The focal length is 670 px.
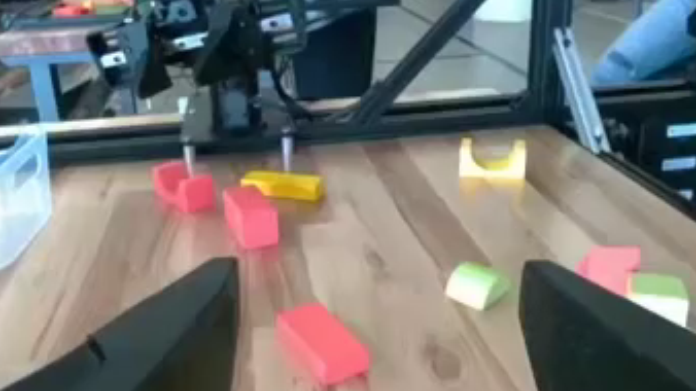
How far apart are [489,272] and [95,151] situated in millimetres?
467

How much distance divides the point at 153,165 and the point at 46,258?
0.663 feet

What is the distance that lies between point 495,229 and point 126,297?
0.286 metres

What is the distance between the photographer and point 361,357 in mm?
377

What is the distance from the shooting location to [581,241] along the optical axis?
0.512m

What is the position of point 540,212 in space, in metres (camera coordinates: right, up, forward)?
(0.160, -0.014, 0.561)

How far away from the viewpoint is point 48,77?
162.7 centimetres

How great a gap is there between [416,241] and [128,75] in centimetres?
29.5

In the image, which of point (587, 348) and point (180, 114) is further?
point (180, 114)

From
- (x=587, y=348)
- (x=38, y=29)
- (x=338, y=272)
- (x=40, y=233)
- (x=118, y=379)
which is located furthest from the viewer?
(x=38, y=29)

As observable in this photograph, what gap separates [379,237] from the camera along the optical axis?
0.532 metres

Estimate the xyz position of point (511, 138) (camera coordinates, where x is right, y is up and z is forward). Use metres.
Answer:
(0.179, 0.062, 0.735)

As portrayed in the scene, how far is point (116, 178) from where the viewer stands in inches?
26.27

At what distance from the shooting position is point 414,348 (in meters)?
0.399

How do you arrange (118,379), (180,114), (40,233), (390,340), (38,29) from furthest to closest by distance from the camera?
(38,29) → (180,114) → (40,233) → (390,340) → (118,379)

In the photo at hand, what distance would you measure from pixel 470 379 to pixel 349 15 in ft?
1.181

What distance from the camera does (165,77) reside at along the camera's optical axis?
59.5 centimetres

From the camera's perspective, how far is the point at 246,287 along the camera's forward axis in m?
0.470

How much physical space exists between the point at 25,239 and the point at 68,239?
33mm

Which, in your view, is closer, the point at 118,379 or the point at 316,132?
the point at 118,379

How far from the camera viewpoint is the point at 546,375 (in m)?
0.099

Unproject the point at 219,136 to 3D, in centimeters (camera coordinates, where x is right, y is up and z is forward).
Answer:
(-14.0, 6.4, 71.7)

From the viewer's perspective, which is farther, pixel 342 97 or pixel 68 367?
pixel 342 97
